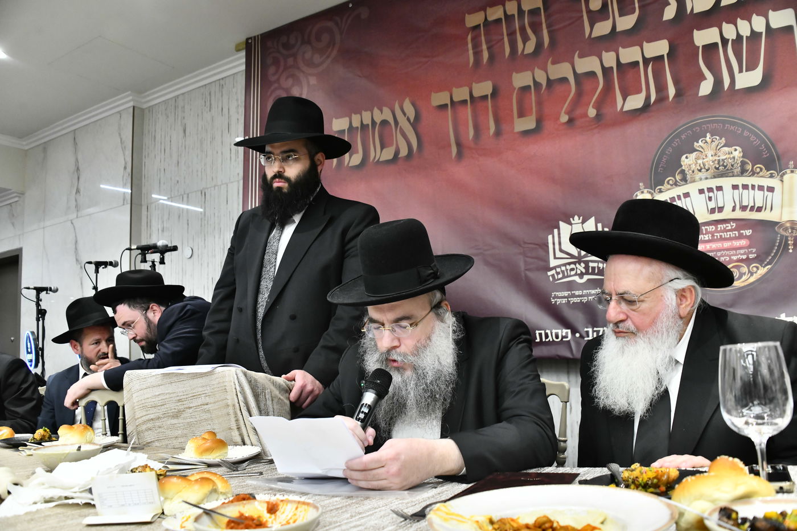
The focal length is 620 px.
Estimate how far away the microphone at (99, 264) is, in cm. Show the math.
Opposite edges: (83, 265), (119, 264)
Physical size parallel to the image plane ≈ 21.8 cm
Apparent size = sqrt((119 - 83)^2 + (265 - 264)^2) = 36 px
Distance from the camera = focal length * physical size / apparent size = 620 * 21.8 / 36 = 375.4 cm
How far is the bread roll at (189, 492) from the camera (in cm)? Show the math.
Opposite edges: (160, 494), (217, 494)
Physical size parallel to the image plane ≈ 7.8 cm
Apparent size = 217 - 160 = 57 px
Distance from the camera = focal length * physical size / apparent size = 620 * 7.8 / 57 = 84.8 cm
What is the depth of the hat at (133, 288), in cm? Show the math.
Opposite edges: (93, 297), (184, 287)
Physical size parallel to the image plane ≈ 37.0 cm
Apparent size = sqrt((184 - 93)^2 + (297 - 287)^2) = 92 px
Distance from the camera = focal length * physical size / apparent size = 620 * 37.0 / 92 = 249.3 cm
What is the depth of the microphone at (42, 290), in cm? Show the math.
Opposite edges: (22, 289), (58, 289)
Physical size parallel to the image plane ≈ 23.1 cm
Apparent size = 58 - 22 = 36 px
Distance from the camera = focal length * physical size / apparent size = 620 * 23.1 / 36 = 397.8 cm
